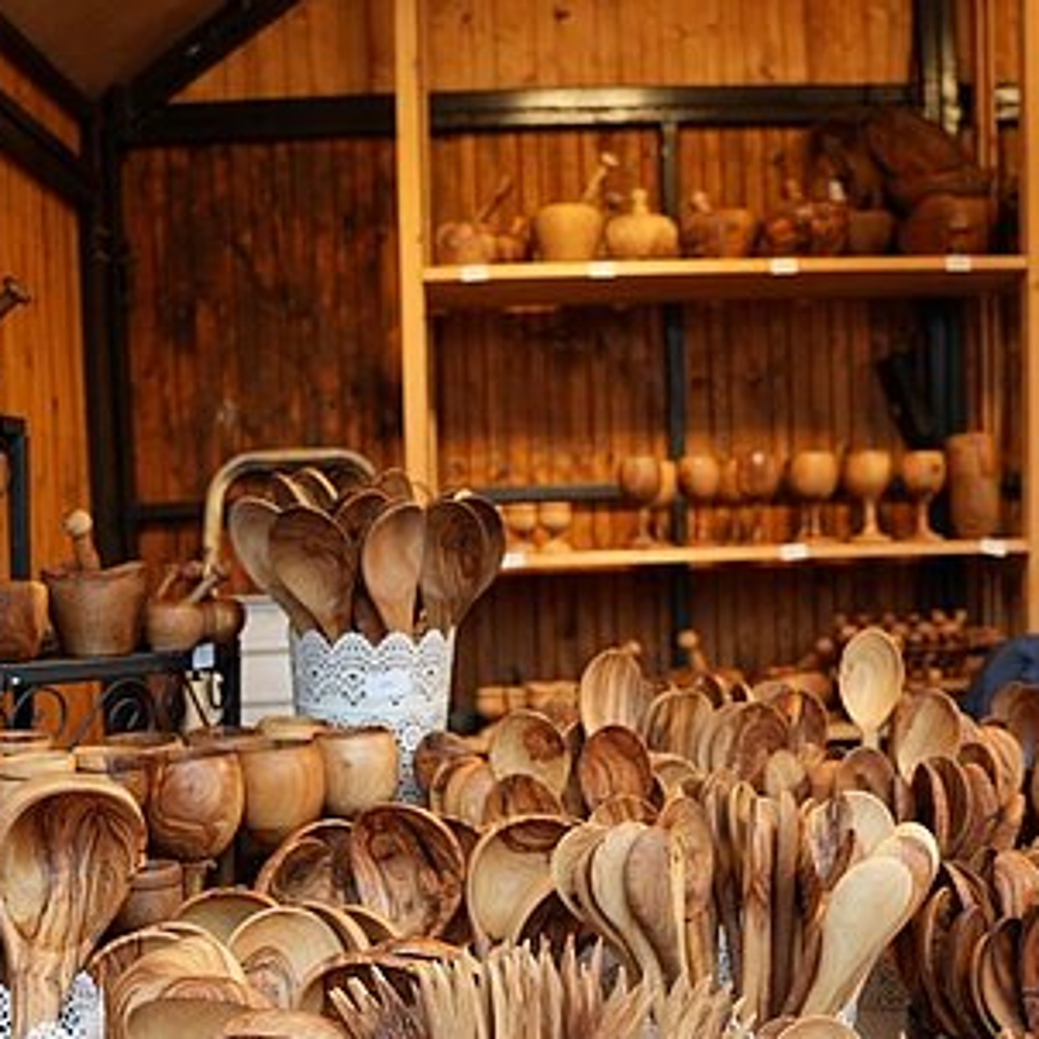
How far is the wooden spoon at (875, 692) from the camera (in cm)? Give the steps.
Opposite edges: (857, 630), (876, 743)
True size across the view ≈ 10.6 cm
Size in the image = √((876 - 857)² + (743 - 630)²) = 115 px
Focal length ≈ 1690 px
Distance = focal length × true size / size in the image = 1690 × 10.6 / 115 = 155.8 cm
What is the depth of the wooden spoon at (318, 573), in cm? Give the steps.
Opposite edges: (318, 509), (314, 630)
True size across the view ≈ 10.8 cm
Size in the image = √((318 - 314)² + (630 - 509)²) = 121 px
Distance = focal length × true size / size in the image = 1690 × 10.8 / 121 = 150.8 cm
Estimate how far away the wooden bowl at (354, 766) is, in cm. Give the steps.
Opposite edges: (353, 726), (353, 817)
True size across the view ≈ 7.4 cm
Size in the image = 817 - 726 = 91 px
Distance = focal length × true size / size in the image = 1690 × 7.4 / 91 = 137.4 cm
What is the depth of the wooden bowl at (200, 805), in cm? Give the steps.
Opposite edges: (194, 747), (194, 864)
True size across the view ≈ 8.5 cm
Size in the image = 864 - 747 = 117 px
Distance = focal length × true size / size in the image = 1690 × 8.5 / 117 = 122.8 cm
